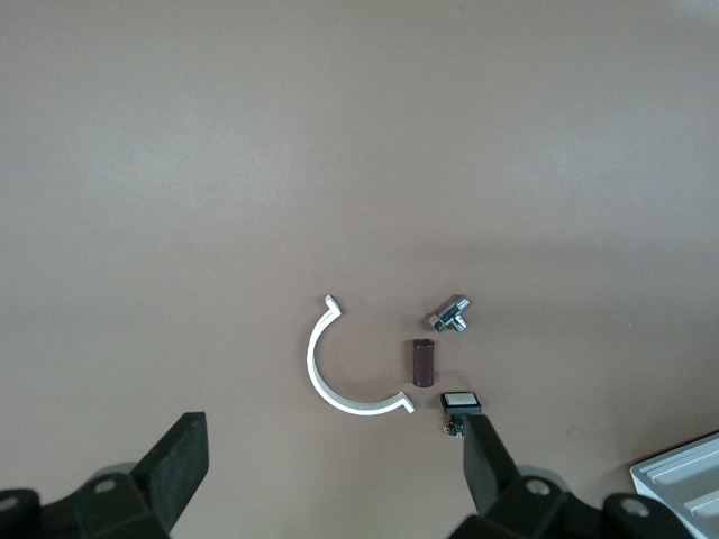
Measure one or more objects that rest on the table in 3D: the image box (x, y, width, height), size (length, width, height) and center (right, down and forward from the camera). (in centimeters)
- white curved plastic part: [307, 295, 108, 122], [19.7, 9.3, 2.0], [-1.8, 14.0, 60.1] cm
- metal pipe fitting: [428, 295, 43, 37], [5.3, 4.7, 1.8], [12.2, 5.8, 59.4] cm
- dark brown cylinder: [412, 339, 23, 48], [6.3, 2.6, 2.1], [8.7, 12.8, 60.2] cm

